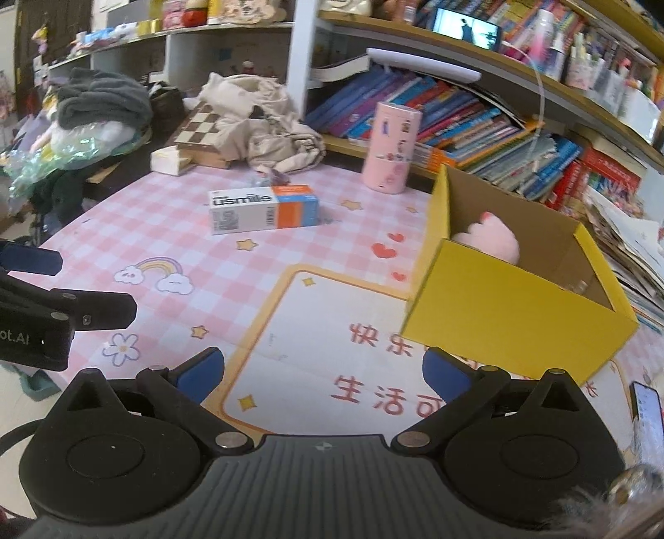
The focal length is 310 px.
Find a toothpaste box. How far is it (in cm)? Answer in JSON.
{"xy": [286, 206], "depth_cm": 39.0}
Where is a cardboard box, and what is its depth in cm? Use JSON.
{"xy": [556, 309], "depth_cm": 20.8}
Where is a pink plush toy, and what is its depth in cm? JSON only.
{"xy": [489, 236], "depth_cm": 32.9}
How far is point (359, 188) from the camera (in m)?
0.543
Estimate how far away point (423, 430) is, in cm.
5.9
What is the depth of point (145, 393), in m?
0.070
